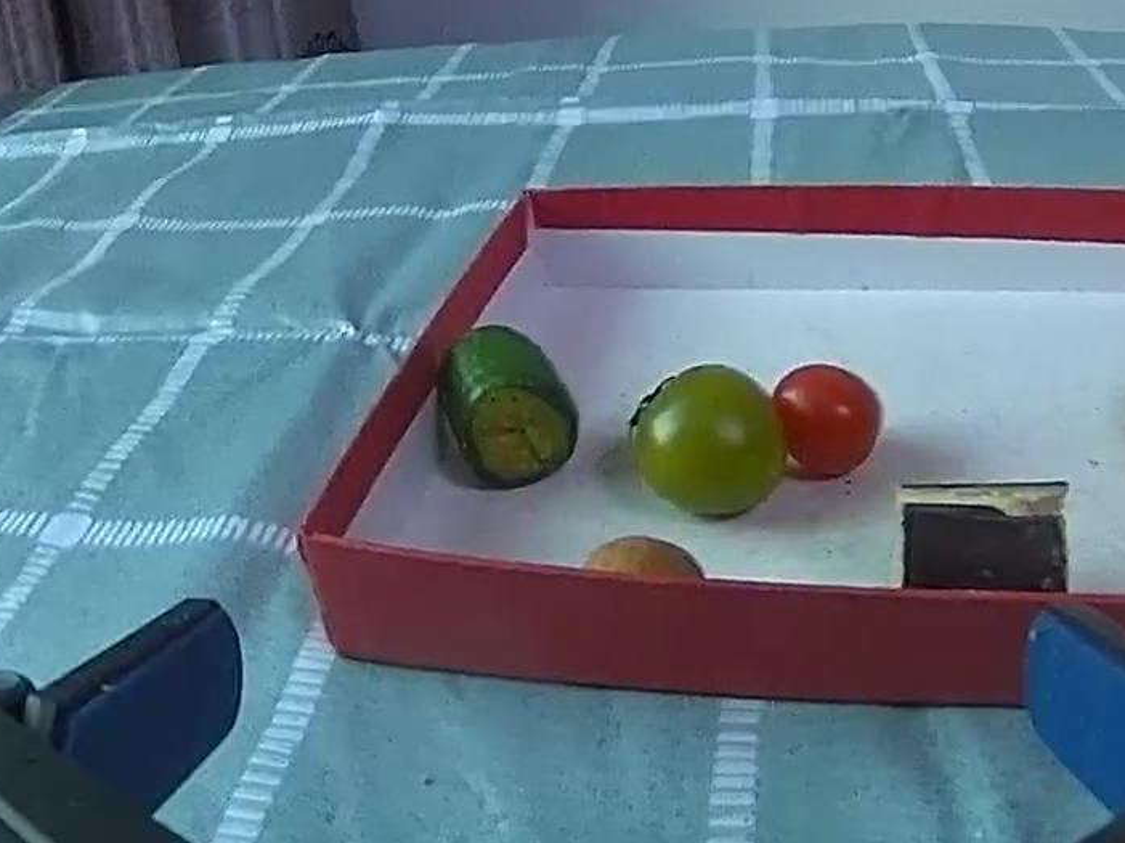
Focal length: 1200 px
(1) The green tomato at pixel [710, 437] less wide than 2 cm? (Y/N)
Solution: N
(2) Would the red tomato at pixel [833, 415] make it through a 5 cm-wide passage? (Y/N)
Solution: Y
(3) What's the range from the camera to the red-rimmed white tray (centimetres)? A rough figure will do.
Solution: 35 cm
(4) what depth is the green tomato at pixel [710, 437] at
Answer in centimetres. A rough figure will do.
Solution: 27 cm
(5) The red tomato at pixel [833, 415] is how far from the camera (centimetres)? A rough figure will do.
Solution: 28 cm
